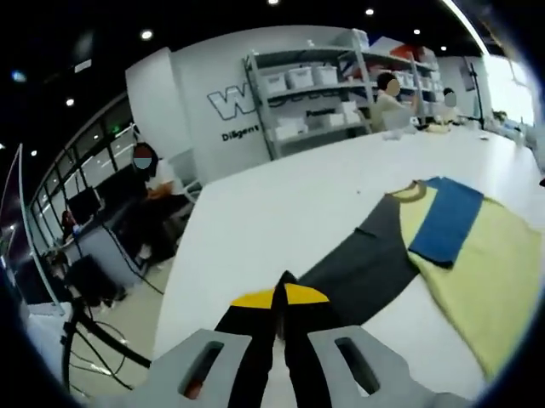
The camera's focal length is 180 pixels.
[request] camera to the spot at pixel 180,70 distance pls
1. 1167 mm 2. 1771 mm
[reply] 2. 1771 mm
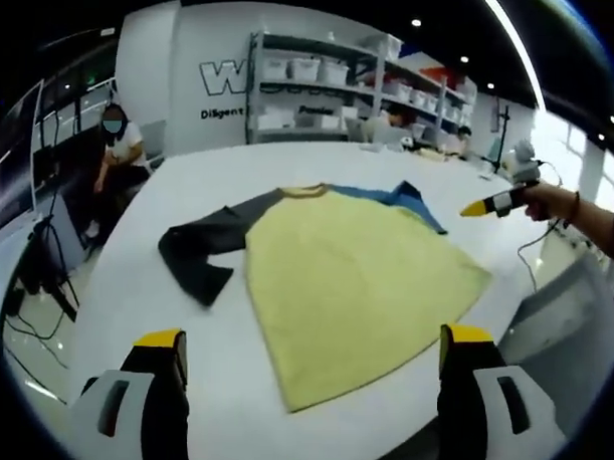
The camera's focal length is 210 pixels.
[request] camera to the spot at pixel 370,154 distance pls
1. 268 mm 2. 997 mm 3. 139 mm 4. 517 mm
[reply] 2. 997 mm
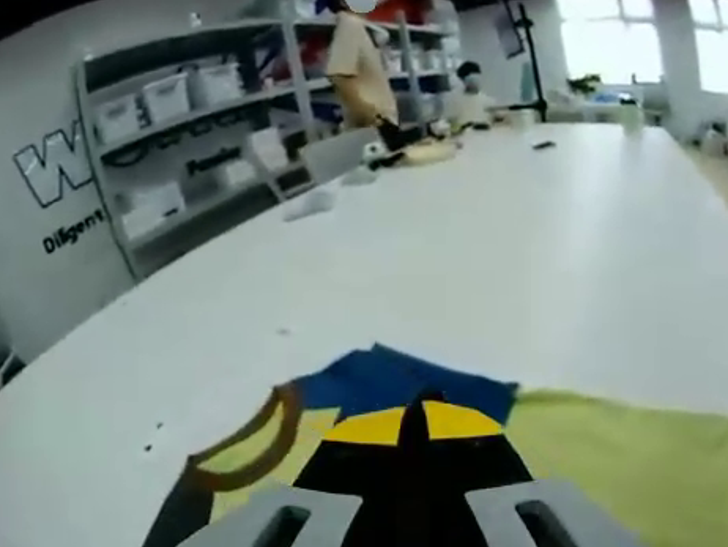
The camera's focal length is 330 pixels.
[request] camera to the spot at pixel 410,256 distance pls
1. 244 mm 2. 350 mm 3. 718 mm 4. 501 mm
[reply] 4. 501 mm
